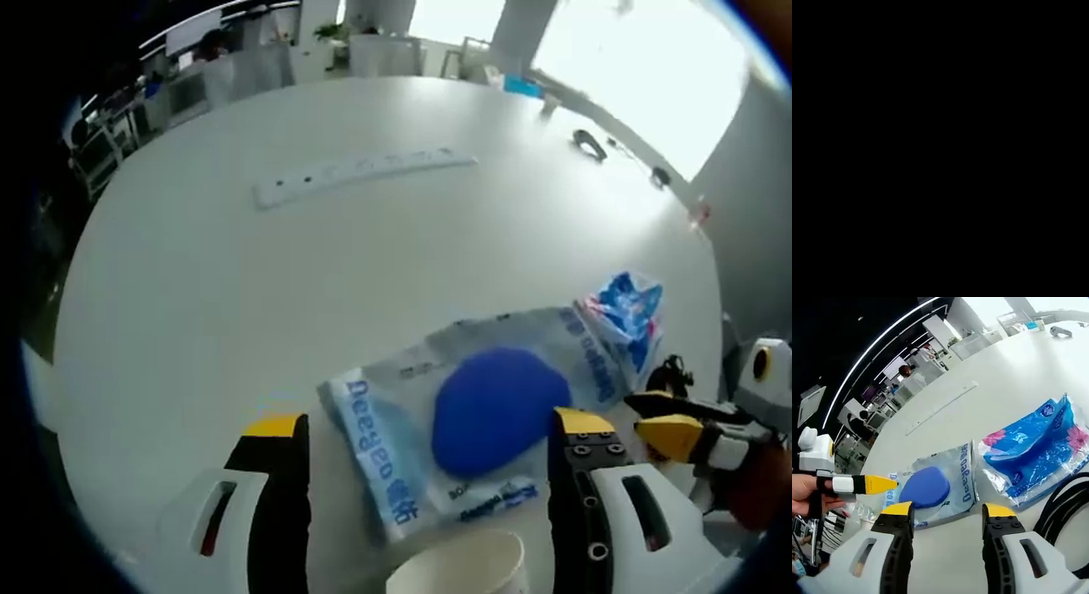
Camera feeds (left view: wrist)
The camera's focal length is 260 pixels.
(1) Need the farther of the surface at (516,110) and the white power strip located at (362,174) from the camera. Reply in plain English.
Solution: The surface at (516,110) is deeper.
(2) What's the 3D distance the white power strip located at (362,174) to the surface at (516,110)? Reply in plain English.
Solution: Somewhere around 26.2 in.
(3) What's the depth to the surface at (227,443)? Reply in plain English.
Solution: Around 4.7 in.
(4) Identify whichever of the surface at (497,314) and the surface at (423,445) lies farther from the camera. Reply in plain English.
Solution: The more distant is the surface at (497,314).
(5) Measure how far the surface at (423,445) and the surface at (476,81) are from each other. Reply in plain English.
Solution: Roughly 65.6 in in a straight line.
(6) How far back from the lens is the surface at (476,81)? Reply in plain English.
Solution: I'd estimate 42.0 in.
